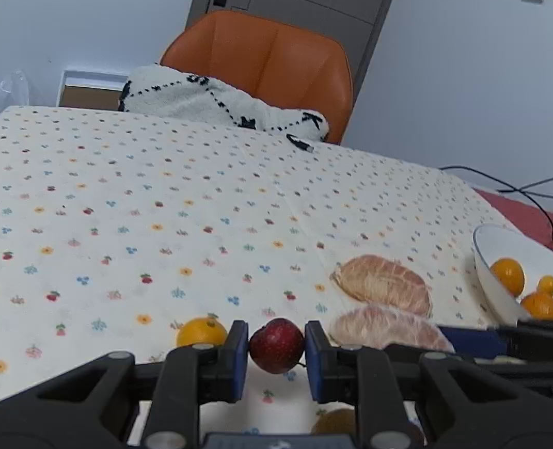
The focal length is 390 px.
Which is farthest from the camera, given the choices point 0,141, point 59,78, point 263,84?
point 59,78

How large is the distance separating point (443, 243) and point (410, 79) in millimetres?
1321

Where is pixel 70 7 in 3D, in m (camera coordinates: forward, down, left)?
(1.237, -0.907, 0.850)

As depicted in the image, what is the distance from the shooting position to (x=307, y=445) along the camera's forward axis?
0.06 metres

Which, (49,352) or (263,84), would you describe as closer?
(49,352)

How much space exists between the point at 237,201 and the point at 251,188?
3.3 centimetres

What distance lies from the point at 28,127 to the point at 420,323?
413 millimetres

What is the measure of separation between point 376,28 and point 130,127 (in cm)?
164.5

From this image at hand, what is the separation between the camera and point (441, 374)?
0.08 meters

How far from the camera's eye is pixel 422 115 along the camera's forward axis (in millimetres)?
1401

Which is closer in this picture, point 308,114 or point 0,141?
point 0,141

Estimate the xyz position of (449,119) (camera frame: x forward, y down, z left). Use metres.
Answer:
(1.262, -0.387, -0.628)

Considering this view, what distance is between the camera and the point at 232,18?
0.89 metres

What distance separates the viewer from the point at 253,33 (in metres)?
0.90

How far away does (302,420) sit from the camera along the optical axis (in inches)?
6.44

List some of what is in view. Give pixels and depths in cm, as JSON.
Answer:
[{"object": "small dark red fruit", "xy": [277, 345], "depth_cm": 13.3}, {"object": "bowl", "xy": [485, 266], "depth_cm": 27.6}, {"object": "orange chair", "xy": [268, 60], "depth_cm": 92.4}, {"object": "brownish fruit", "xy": [335, 421], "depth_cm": 14.6}]

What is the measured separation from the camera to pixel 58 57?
1.33 metres

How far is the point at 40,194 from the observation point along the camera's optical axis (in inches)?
9.90
